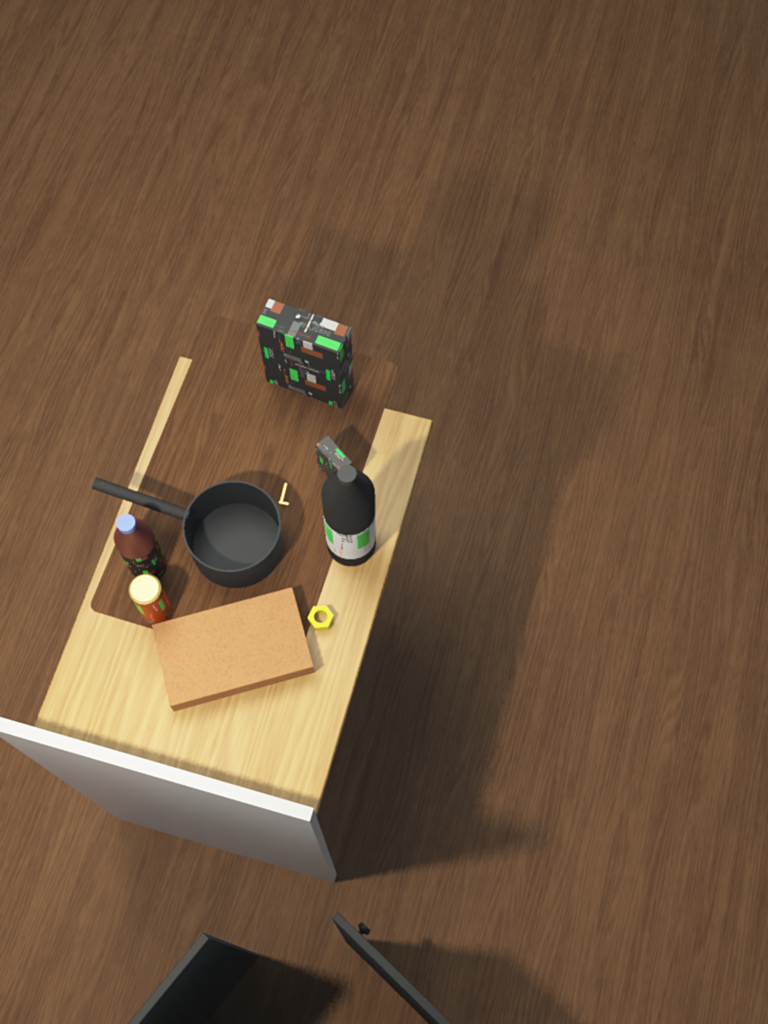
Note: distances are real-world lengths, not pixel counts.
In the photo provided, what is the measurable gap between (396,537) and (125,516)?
49.4 centimetres

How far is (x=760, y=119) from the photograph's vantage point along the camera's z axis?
3.57 metres

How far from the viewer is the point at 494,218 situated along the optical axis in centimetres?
343.6

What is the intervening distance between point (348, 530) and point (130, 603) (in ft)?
1.42

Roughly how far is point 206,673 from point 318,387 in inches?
22.40

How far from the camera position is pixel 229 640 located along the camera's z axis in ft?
6.75

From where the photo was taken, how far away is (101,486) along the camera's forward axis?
6.813ft

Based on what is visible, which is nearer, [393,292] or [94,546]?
[94,546]

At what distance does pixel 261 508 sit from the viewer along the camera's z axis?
2.18 m

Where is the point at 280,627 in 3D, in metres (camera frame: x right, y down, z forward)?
(-0.178, 0.199, 2.065)

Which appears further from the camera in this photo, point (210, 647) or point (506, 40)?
point (506, 40)

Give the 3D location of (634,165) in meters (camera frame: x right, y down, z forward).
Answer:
(0.732, -1.012, 3.507)

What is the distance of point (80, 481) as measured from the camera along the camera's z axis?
3124 mm

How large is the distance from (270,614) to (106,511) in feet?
3.79

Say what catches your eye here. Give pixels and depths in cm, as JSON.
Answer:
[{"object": "bottle", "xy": [349, 516], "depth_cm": 193.3}]

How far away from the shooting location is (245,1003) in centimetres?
265.0

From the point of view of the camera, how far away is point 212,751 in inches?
79.76

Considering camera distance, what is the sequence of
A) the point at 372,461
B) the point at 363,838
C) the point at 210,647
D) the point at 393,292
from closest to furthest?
the point at 210,647
the point at 372,461
the point at 363,838
the point at 393,292
